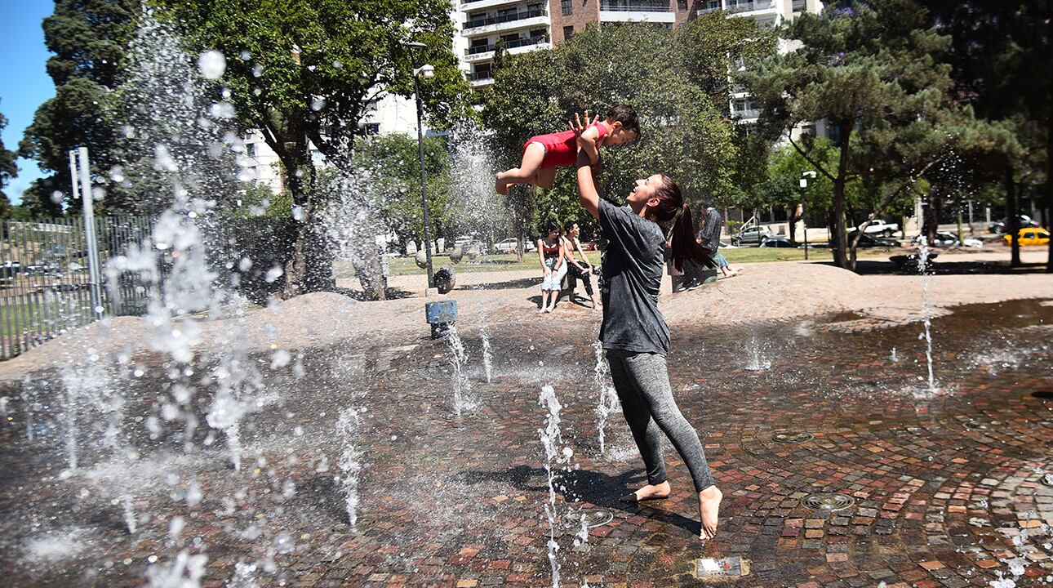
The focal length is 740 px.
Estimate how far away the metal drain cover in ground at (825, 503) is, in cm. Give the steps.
Edge pixels: (802, 502), (854, 502)
Actual size: about 28.9 cm
Size in pixels = 854 - 802 = 52 px
Distance = focal length * actual size / size in pixels = 740 * 28.9 / 52 = 411.3 cm
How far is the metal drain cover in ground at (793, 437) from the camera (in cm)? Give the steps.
Edge pixels: (772, 437), (814, 437)
Actual size: about 30.4 cm
Size in pixels = 814 - 772 = 42 px
Distance = focal length * actual size / size in pixels = 740 * 30.4 / 42 = 535.6 cm
